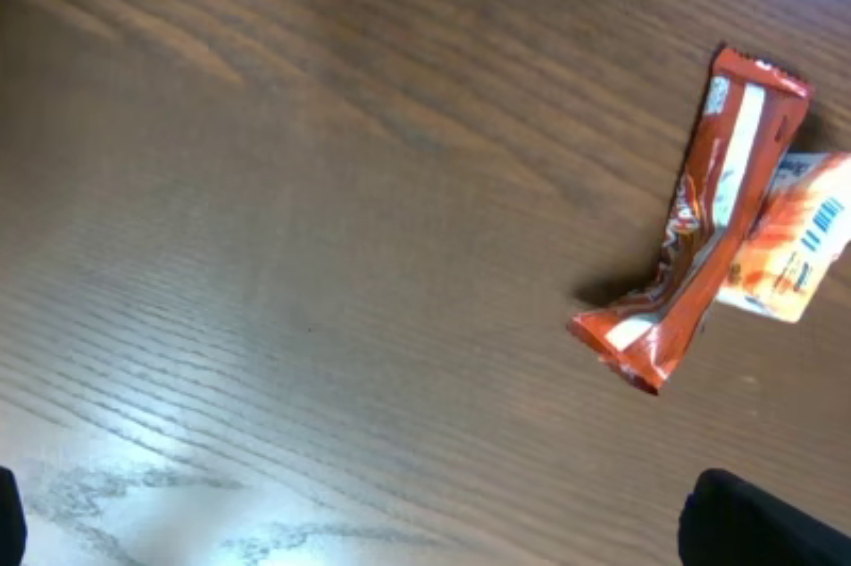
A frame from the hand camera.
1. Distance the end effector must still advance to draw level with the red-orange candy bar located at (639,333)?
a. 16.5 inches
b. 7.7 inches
b
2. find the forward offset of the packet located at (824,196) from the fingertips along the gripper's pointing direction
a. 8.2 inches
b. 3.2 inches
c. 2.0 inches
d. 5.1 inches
a
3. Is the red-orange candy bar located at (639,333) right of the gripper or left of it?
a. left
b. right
b
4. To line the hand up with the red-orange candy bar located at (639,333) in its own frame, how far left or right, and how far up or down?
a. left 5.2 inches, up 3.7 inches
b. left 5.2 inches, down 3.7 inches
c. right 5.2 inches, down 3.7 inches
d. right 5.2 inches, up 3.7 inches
c
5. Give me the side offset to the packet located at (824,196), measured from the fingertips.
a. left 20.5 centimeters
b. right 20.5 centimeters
b
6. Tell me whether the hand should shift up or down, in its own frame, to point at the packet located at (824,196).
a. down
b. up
a
